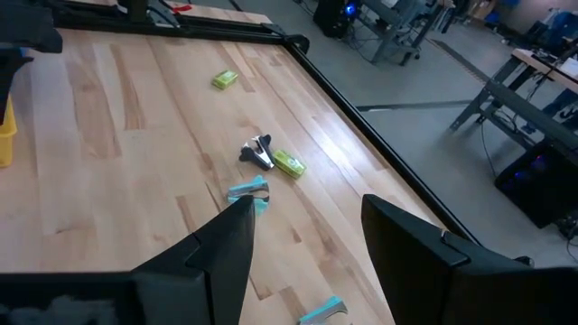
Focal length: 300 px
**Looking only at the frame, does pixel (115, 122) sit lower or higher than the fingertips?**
higher

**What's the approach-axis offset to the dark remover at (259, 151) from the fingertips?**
33.6 cm

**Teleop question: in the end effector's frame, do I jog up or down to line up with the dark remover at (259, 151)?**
down

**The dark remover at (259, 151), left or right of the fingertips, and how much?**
left 5.4 cm

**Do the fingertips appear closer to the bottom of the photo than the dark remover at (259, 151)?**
yes

